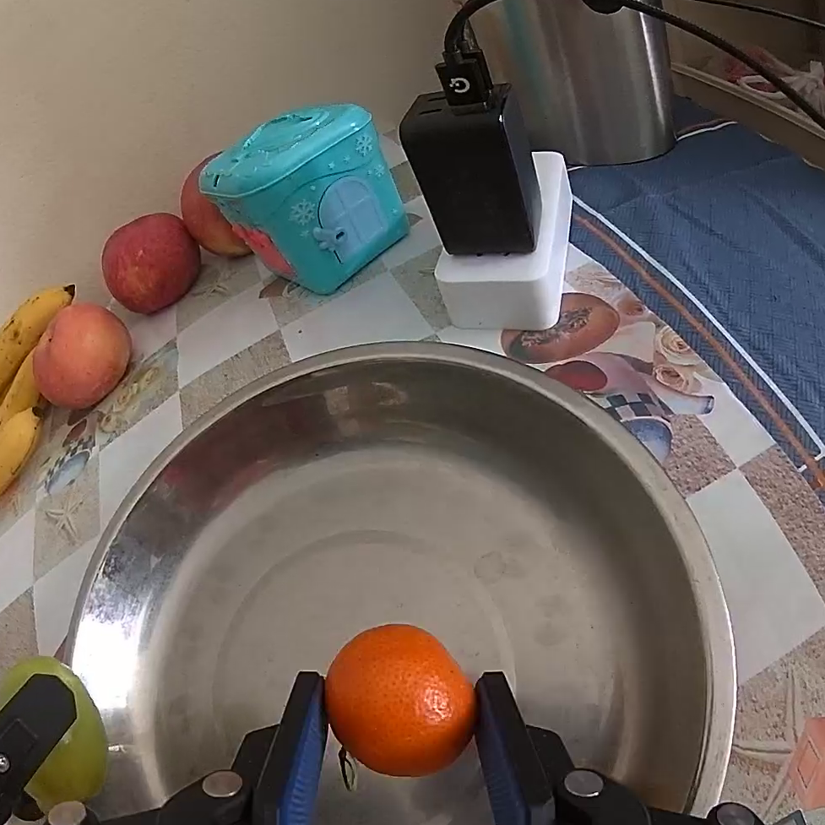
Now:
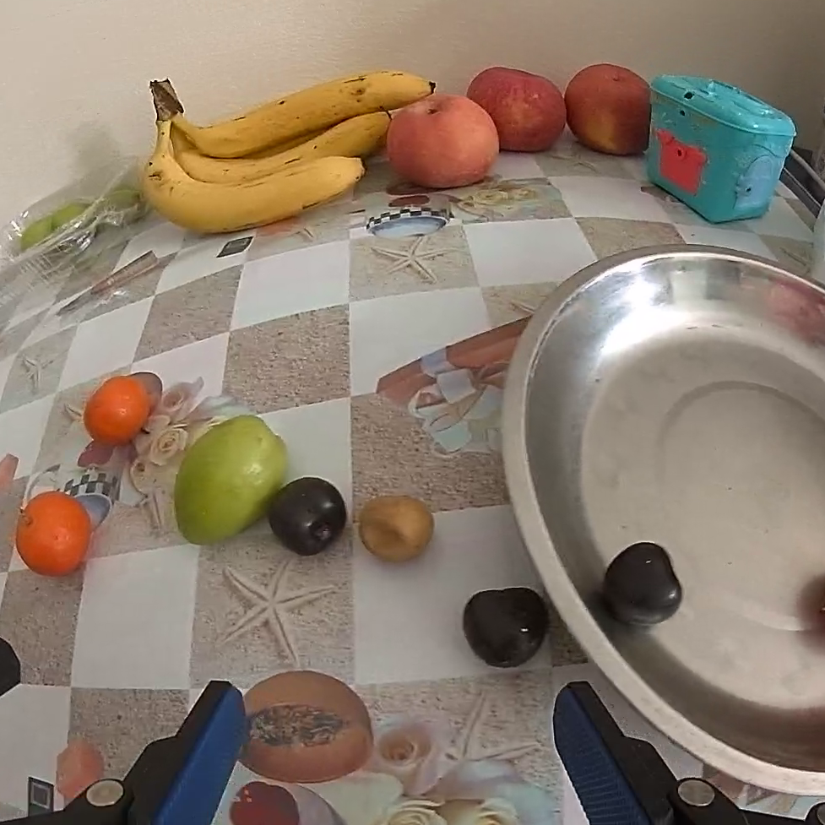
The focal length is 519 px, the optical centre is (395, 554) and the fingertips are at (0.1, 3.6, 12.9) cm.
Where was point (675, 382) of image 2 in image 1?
[240, 583]
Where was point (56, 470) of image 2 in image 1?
out of view
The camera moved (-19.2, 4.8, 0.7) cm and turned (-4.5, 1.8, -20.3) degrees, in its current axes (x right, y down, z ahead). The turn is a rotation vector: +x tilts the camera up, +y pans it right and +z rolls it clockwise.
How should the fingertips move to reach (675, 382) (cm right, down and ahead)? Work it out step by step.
Match in image 1: (240, 583)
Lens distortion: too large to triangulate
Depth by eye ≈ 19.6 cm
Right of the camera ≈ 12.4 cm
Down from the camera ≈ -7.6 cm
Offset = (right, down, depth) - fingertips = (12.4, -7.6, 19.6) - (0.1, 3.6, 12.9) = (12.3, -11.2, 6.7) cm
Would closing now pinch that exact spot? no
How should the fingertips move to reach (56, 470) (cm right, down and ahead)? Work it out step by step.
Match in image 1: out of view, so can't triangulate
Depth by eye ≈ 24.7 cm
Right of the camera ≈ -19.3 cm
Down from the camera ≈ -4.8 cm
Offset = (right, down, depth) - fingertips = (-19.3, -4.8, 24.7) - (0.1, 3.6, 12.9) = (-19.4, -8.4, 11.8) cm
Would closing now pinch that exact spot? no
